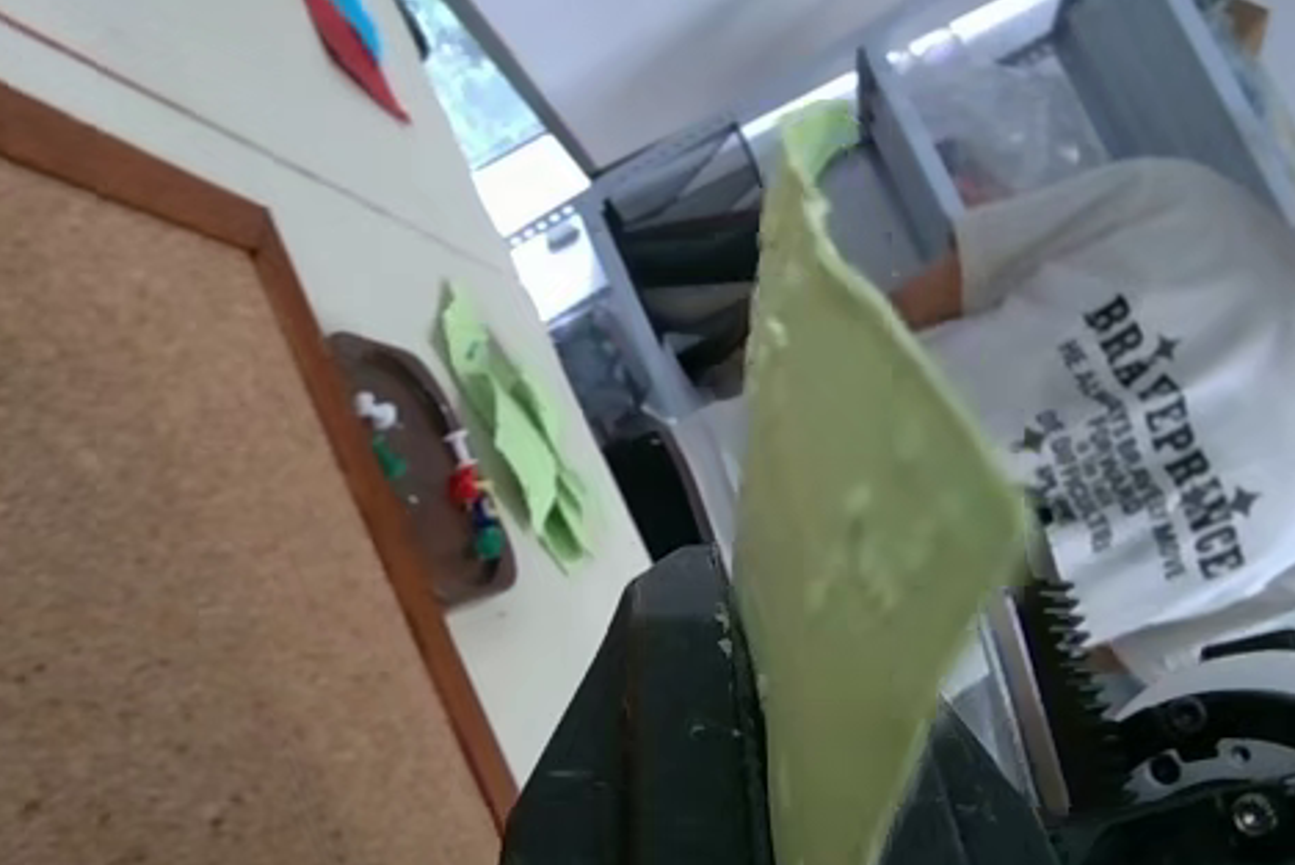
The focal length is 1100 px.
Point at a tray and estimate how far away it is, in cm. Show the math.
Position in the image: (412, 374)
Opposite edges: (374, 340), (487, 595)
Size in pixels = sqrt((487 - 374)^2 + (595 - 340)^2) = 279 px
Actual size ≈ 8.9 cm
Distance from the camera = focal length * actual size / size in pixels = 1100 * 8.9 / 279 = 35.1 cm
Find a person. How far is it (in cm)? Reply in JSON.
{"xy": [1180, 471], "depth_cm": 97.9}
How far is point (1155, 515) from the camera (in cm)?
98.7
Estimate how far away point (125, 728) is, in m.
0.17
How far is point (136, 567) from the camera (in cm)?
19.2
